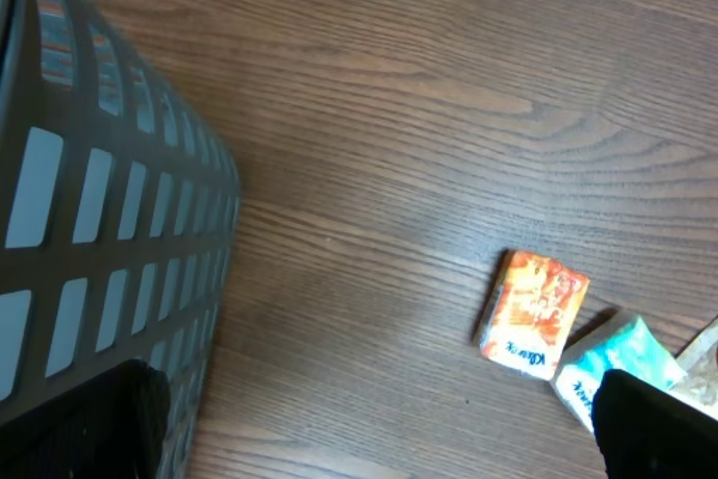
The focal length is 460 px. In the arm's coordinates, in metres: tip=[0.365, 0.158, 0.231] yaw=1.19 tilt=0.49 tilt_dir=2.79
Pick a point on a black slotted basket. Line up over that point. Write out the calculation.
Black slotted basket: pixel (82, 216)
Going straight down, the gripper lands at: (381, 284)
Gap right in the picture ≈ -0.079 m
Gap up in the picture ≈ 0.037 m
Picture right, in the arm's axes = (cos(yaw), sin(yaw)) = (cos(1.19), sin(1.19)) = (0.372, 0.928)
Picture up, in the arm's axes = (-sin(yaw), cos(yaw)) = (-0.928, 0.372)
Move = gap right × picture right + gap up × picture up = -0.079 × (0.372, 0.928) + 0.037 × (-0.928, 0.372) = (-0.064, -0.060) m
Target = tip + move = (0.365, 0.158) + (-0.064, -0.060) = (0.301, 0.098) m
Distance to move = √((-0.064)² + (-0.060)²) = 0.088 m
Lined up before moving (within 0.02 m)? 0.088 ≥ 0.02, so no
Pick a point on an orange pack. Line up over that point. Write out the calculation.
Orange pack: pixel (538, 289)
Going straight down, the gripper lands at: (381, 284)
Gap right in the picture ≈ 0.105 m
Gap up in the picture ≈ 0.000 m
Picture right, in the arm's axes = (cos(yaw), sin(yaw)) = (cos(1.19), sin(1.19)) = (0.372, 0.928)
Picture up, in the arm's axes = (-sin(yaw), cos(yaw)) = (-0.928, 0.372)
Move = gap right × picture right + gap up × picture up = 0.105 × (0.372, 0.928) + 0.000 × (-0.928, 0.372) = (0.039, 0.097) m
Target = tip + move = (0.365, 0.158) + (0.039, 0.097) = (0.404, 0.255) m
Distance to move = √(0.039² + 0.097²) = 0.105 m
Lined up before moving (within 0.02 m)? 0.105 ≥ 0.02, so no
